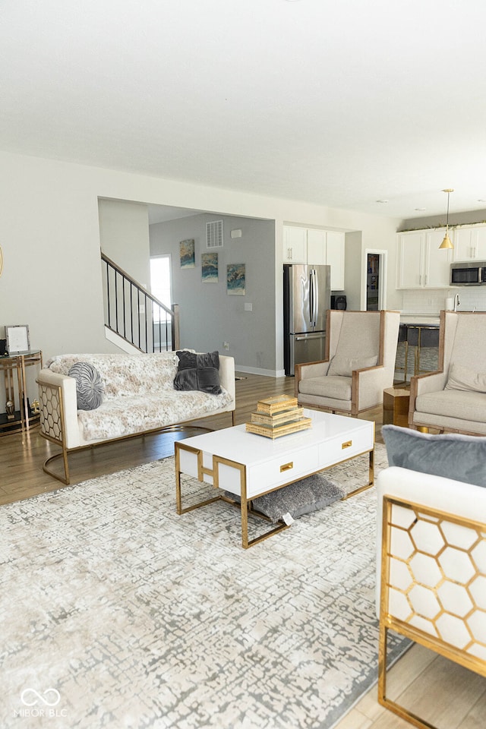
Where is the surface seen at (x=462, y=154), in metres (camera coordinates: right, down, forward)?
(2.34, -2.24, 5.47)

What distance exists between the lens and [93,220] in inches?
227

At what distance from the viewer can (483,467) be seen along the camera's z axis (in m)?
1.50

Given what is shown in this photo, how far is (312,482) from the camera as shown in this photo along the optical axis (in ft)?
10.7

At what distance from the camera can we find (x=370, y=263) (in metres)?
10.1

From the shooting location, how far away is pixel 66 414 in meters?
3.53

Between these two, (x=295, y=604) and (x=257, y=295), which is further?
(x=257, y=295)

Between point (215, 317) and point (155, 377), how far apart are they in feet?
14.6

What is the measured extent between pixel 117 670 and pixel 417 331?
605 centimetres

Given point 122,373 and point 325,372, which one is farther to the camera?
point 325,372

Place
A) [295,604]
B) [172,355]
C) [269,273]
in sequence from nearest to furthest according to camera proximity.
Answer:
1. [295,604]
2. [172,355]
3. [269,273]

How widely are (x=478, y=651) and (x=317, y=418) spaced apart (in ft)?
7.42

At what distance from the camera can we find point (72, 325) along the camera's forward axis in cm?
571

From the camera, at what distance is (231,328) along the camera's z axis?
8.77 m

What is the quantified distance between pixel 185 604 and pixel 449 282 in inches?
352

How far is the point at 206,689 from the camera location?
1672mm

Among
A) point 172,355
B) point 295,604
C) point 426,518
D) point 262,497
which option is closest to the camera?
point 426,518

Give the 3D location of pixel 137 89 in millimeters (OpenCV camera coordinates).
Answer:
(-727, -1898, 3549)

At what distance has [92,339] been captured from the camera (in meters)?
5.91

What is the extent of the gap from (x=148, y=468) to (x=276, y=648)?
217 cm

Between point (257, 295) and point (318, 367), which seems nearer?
point (318, 367)

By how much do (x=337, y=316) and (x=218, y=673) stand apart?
4186 millimetres

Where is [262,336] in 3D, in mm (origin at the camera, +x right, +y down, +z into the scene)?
(311, -445, 8242)
